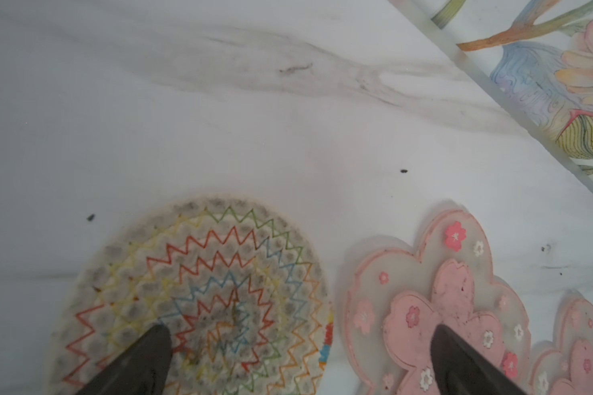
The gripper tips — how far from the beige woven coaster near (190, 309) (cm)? 4.3
